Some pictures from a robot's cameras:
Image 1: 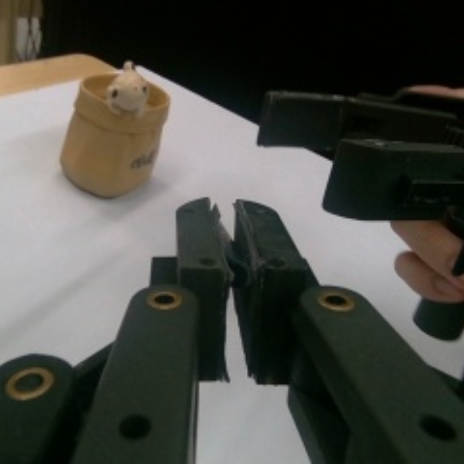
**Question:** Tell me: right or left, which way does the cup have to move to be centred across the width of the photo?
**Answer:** right

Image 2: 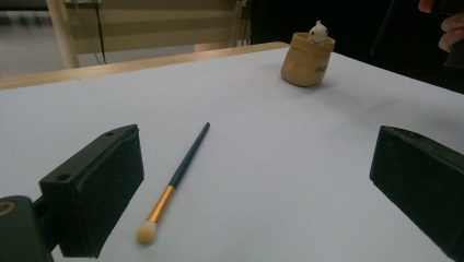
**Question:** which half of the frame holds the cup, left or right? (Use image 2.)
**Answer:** right

